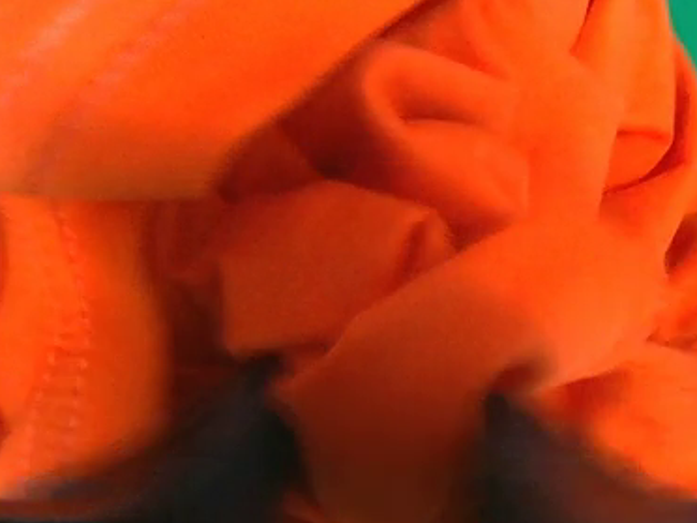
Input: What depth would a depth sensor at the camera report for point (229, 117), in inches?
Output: Around 4 inches
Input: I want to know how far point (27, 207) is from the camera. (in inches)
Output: Around 4 inches
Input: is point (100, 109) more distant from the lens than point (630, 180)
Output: No
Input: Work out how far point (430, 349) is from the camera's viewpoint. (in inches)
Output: Around 4 inches
